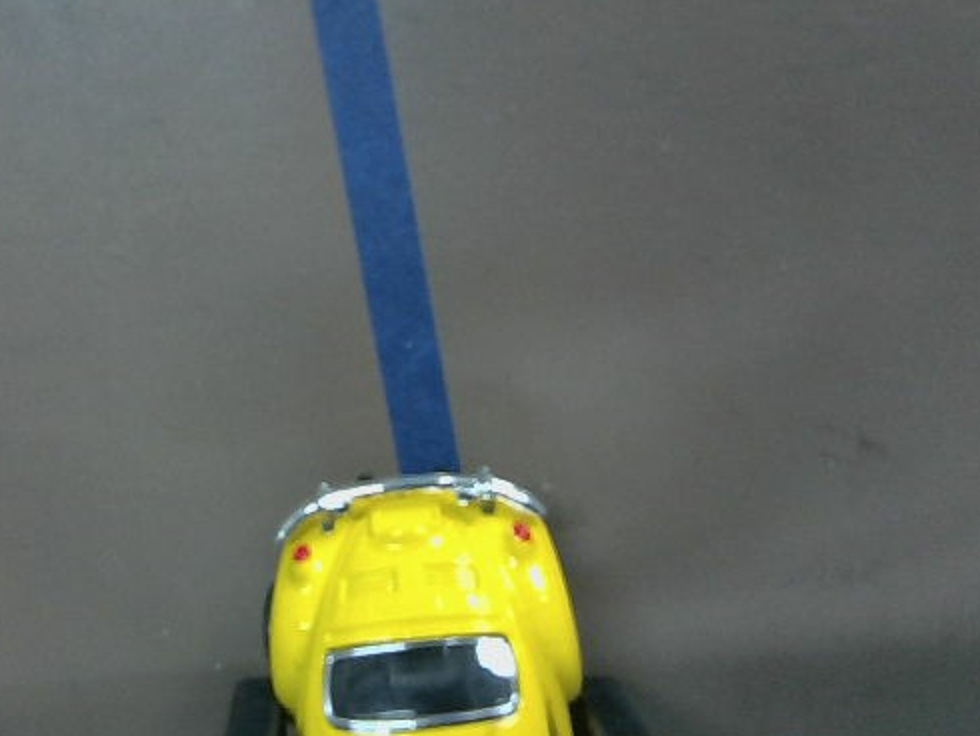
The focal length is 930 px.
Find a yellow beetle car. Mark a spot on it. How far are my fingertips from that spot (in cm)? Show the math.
Where the fingertips would meet: pixel (426, 731), depth: about 16.0 cm
Yellow beetle car: pixel (423, 625), depth: about 12.9 cm
Forward = object depth - fingertip depth = 12.9 - 16.0 = -3.1 cm
Right of the fingertips: about -0.3 cm
Down from the fingertips: about -2.6 cm
Total distance = sqrt(forward^2 + right^2 + down^2) = sqrt((-3.1)^2 + (-0.3)^2 + (-2.6)^2) = 4.1 cm
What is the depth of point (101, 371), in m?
0.160
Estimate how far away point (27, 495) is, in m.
0.167
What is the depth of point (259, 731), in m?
0.133
